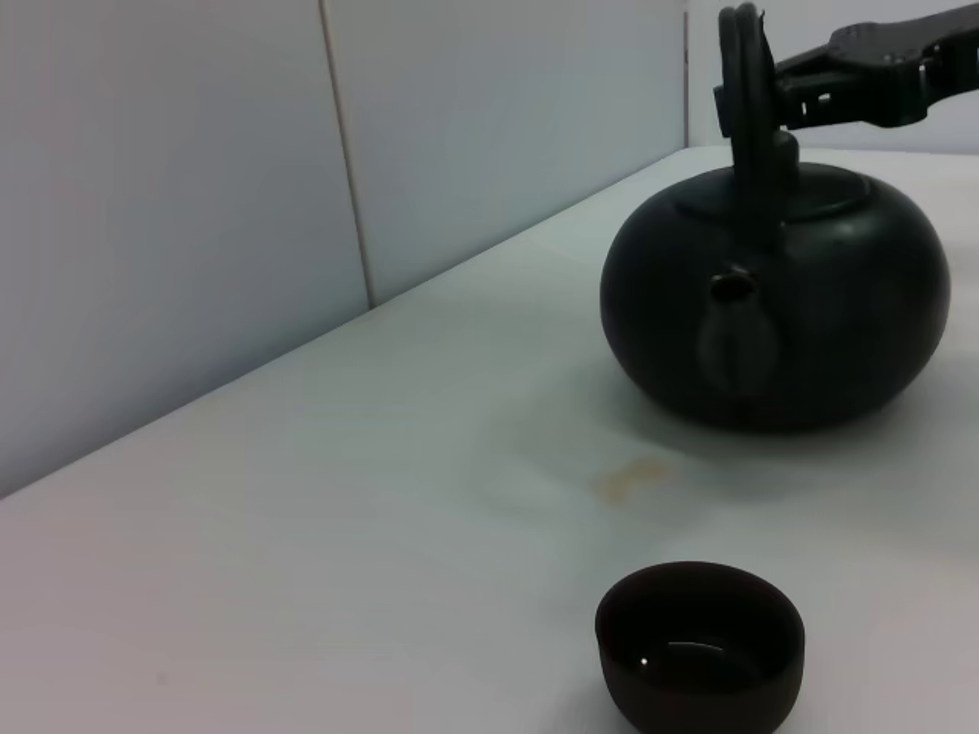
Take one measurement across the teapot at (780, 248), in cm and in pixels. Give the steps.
True size ≈ 13.9 cm
Edges: (755, 431), (807, 53)
Size in the image = √((807 - 755)² + (431 - 53)²) = 382 px
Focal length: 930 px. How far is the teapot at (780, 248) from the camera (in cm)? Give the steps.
Depth = focal length × true size / size in the image = 930 × 13.9 / 382 = 33.8 cm
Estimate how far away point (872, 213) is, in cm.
33.4
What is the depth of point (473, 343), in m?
0.482
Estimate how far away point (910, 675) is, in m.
0.249
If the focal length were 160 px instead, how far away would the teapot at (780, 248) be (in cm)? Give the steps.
Depth = focal length × true size / size in the image = 160 × 13.9 / 382 = 5.8 cm
